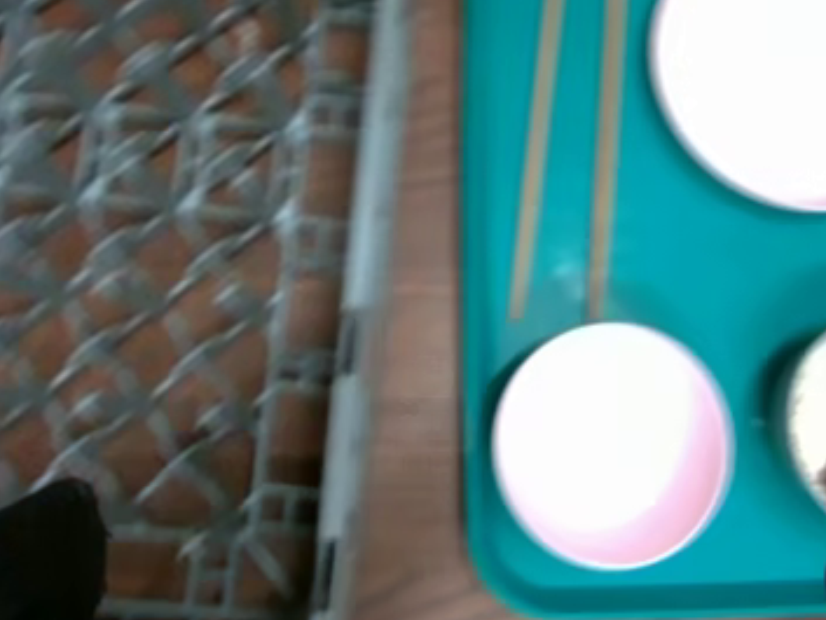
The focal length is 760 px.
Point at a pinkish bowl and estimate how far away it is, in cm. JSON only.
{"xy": [611, 417], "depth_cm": 41.9}
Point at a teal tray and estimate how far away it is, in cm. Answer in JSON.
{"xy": [740, 274], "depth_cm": 44.9}
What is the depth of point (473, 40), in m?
0.45
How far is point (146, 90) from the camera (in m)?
0.42
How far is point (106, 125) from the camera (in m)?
0.42
